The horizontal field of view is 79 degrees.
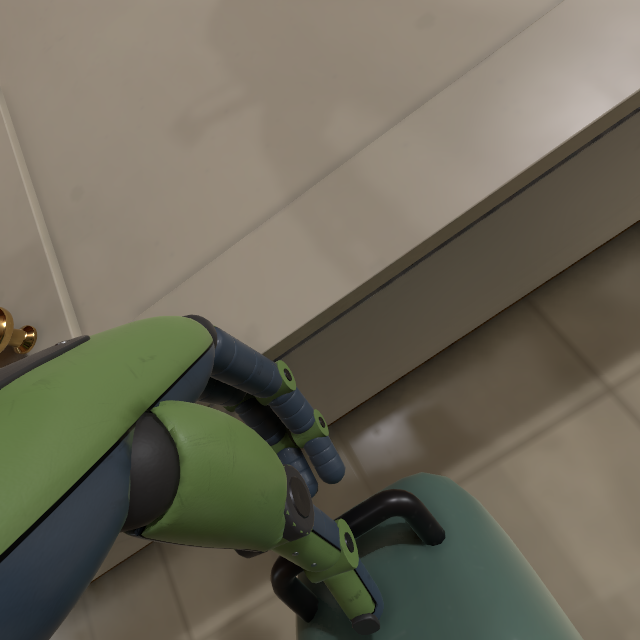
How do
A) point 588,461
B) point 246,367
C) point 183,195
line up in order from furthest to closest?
point 588,461 → point 183,195 → point 246,367

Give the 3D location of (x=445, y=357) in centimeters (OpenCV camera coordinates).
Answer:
(16.2, 4.8, 49.6)

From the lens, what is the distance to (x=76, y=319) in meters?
0.264

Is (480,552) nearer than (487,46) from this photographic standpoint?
Yes

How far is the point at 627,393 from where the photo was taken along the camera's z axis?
16.85 inches

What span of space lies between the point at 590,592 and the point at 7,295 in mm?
596

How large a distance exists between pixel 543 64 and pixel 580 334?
13.90 inches

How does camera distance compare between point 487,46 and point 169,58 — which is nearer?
point 487,46

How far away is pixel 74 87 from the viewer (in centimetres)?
33.7

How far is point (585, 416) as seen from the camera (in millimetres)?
434

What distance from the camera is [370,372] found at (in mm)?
377

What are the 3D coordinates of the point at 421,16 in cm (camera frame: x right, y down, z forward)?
(6.4, -19.2, 24.4)

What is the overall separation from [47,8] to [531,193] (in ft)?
1.614

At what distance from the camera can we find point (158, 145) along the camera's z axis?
0.936ft

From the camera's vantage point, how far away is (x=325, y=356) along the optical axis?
263mm

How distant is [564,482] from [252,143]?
46.4 cm

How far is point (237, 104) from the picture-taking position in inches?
10.71

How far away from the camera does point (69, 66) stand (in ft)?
1.141

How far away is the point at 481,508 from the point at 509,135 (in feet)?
0.645

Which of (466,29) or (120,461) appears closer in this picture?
(120,461)

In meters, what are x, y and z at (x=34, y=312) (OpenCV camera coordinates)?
(-0.198, -0.005, 0.267)

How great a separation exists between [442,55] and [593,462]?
43.1 cm

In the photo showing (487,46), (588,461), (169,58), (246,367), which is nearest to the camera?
(246,367)
